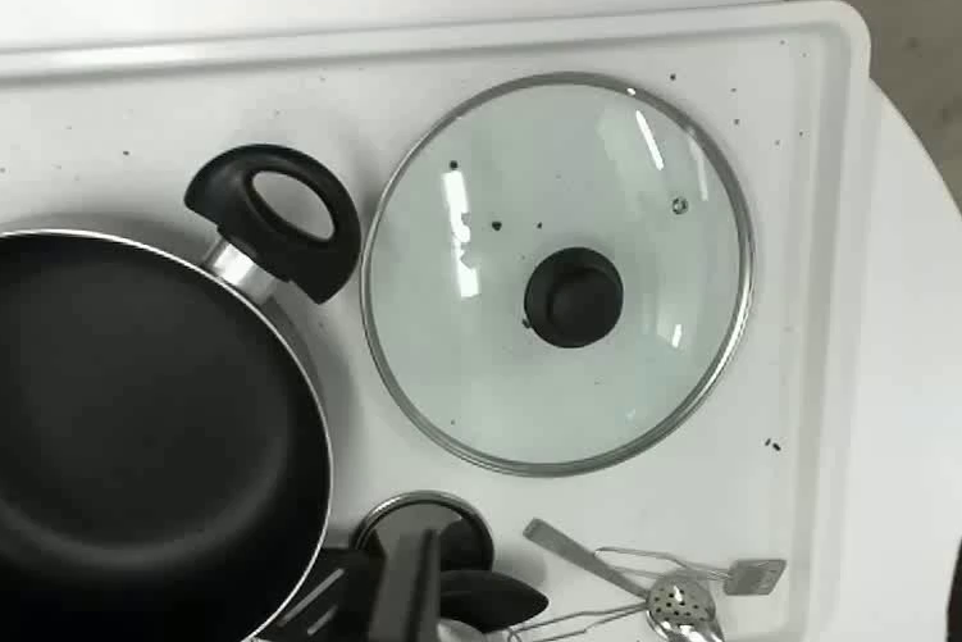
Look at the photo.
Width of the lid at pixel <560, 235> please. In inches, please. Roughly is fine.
10 in

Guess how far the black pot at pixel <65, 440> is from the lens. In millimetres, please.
566 mm

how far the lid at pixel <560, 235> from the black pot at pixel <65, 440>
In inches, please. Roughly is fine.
13 in

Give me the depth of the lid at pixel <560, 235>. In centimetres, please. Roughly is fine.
58 cm

